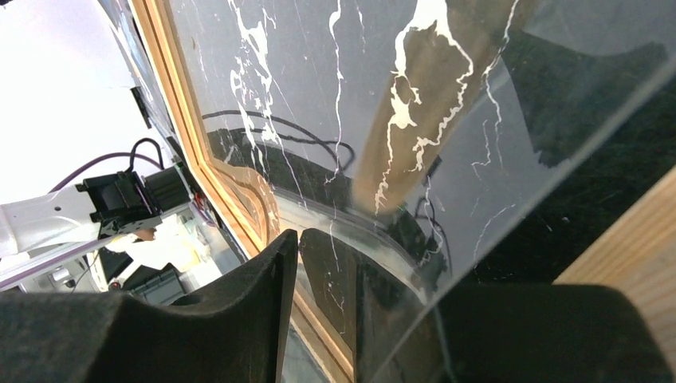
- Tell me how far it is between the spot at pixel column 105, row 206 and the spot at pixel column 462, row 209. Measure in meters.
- 0.499 meters
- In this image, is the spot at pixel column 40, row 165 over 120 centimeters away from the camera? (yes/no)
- no
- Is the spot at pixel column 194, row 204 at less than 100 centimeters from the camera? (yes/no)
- yes
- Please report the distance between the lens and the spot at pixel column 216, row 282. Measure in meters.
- 0.087 meters
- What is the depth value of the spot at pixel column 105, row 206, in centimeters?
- 45.6 centimeters
